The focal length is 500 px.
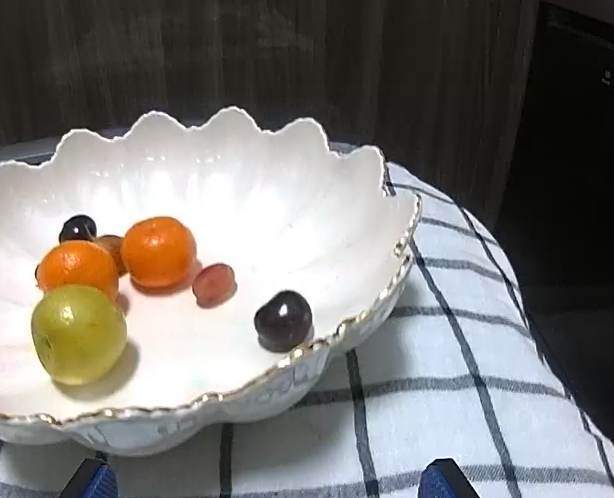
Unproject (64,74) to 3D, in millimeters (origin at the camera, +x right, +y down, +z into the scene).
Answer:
(-330, -259, 609)

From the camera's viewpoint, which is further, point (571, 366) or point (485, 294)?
point (571, 366)

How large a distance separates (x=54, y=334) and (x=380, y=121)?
617 mm

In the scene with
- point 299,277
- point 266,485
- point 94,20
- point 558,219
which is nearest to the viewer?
point 266,485

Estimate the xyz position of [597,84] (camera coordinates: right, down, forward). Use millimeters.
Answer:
(354, -214, 509)

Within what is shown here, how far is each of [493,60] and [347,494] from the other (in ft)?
2.26

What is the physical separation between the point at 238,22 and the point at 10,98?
344 mm

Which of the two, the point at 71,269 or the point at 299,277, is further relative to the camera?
the point at 299,277

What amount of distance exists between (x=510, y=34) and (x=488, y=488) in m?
0.68

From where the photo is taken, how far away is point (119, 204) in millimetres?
347

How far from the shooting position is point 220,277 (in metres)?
0.27

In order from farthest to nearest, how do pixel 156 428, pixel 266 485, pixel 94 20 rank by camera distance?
pixel 94 20 > pixel 266 485 > pixel 156 428

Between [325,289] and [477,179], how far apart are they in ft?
2.00

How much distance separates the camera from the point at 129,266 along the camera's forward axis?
0.28 metres

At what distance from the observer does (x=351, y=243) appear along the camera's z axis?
11.36 inches

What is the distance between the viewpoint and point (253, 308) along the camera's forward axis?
27.3 cm

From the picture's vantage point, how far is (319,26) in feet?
2.08

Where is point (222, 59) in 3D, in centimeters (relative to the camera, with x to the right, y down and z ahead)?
(-11.0, -26.4, 64.3)

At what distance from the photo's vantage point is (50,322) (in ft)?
0.66

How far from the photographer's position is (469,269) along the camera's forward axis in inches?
12.42

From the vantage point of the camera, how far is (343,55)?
2.170 feet

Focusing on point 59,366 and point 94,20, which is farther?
point 94,20

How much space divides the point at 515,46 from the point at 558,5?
121mm
